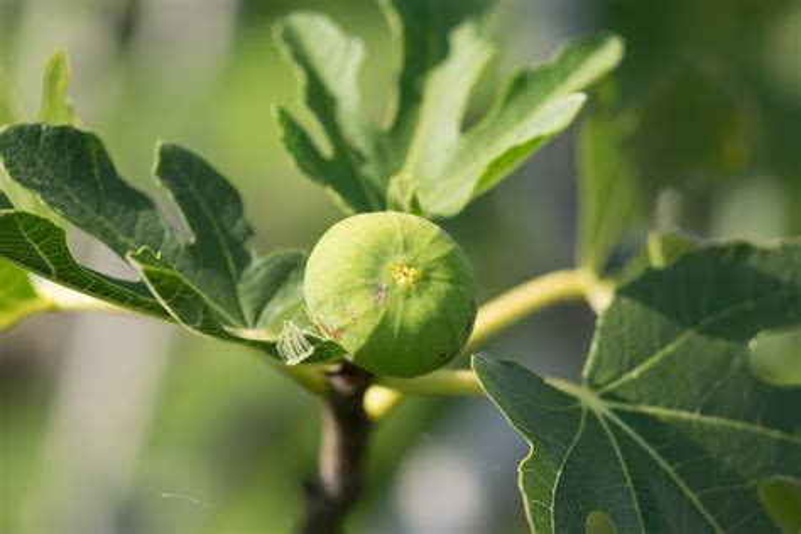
I'd like to know which is nearer the camera: the unripe fig at column 391, row 293 or the fig stem at column 536, row 301.
A) the fig stem B) the unripe fig
Answer: B
How wide do my fingers need to spread to hold the unripe fig at column 391, row 293? Round it.
Answer: 4 cm
Roughly how far is the unripe fig at column 391, row 293 from the fig stem at column 536, row 301 in the actual scene?
A) 7 cm B) 12 cm
Answer: B
